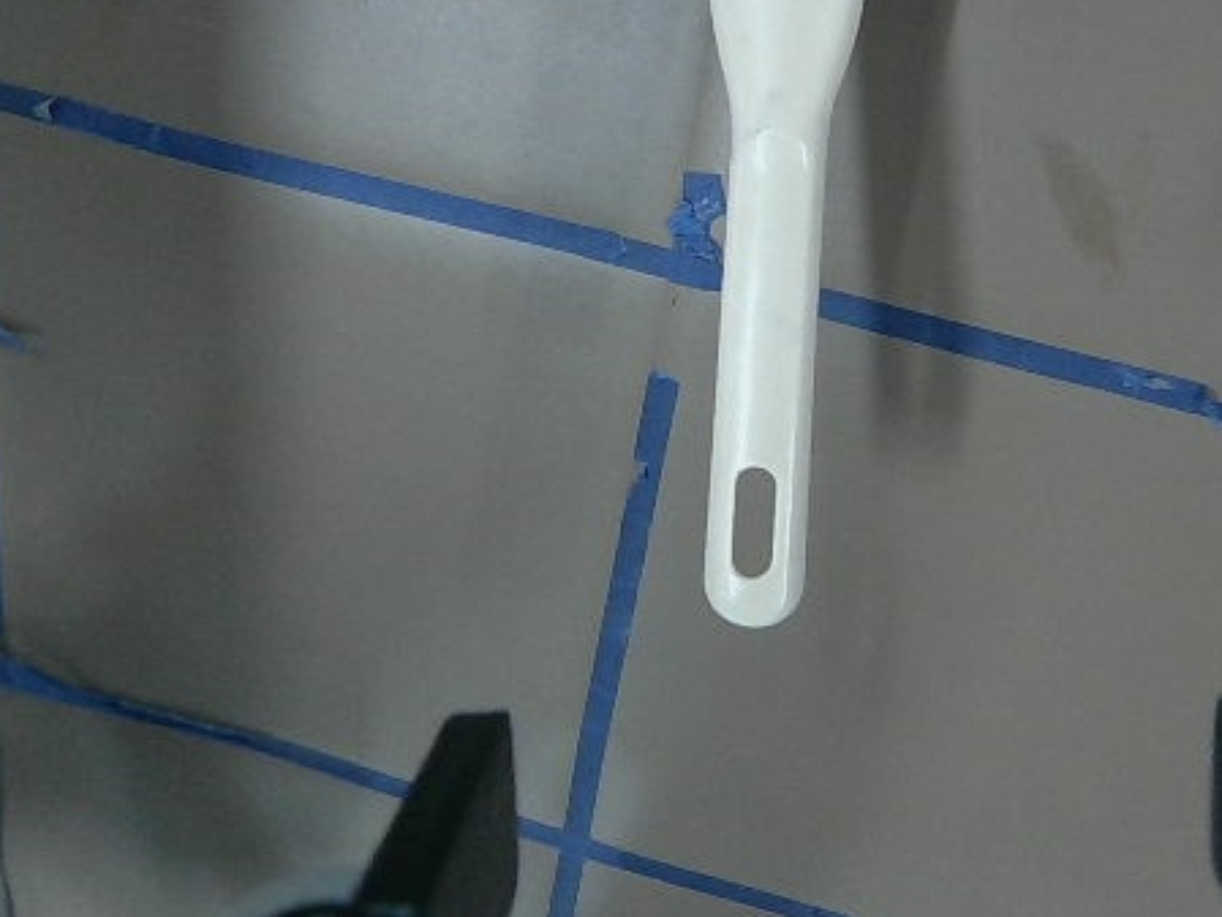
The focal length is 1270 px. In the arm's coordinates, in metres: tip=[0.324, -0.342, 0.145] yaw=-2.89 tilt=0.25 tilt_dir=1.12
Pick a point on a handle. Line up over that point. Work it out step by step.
Handle: at (771, 194)
Where the gripper would land: (916, 317)
Error right in the image ≈ -0.026 m
Error up in the image ≈ 0.046 m
Image right, in the arm's axes = (cos(yaw), sin(yaw)) = (cos(-2.89), sin(-2.89)) = (-0.969, -0.249)
Image up, in the arm's axes = (-sin(yaw), cos(yaw)) = (0.249, -0.969)
Move = error right × image right + error up × image up = -0.026 × (-0.969, -0.249) + 0.046 × (0.249, -0.969) = (0.037, -0.038) m
Goal = tip + move = (0.324, -0.342) + (0.037, -0.038) = (0.361, -0.380) m
Distance to move = √(0.037² + (-0.038)²) = 0.053 m
Already lined up (within 0.02 m)? 0.053 ≥ 0.02, so no
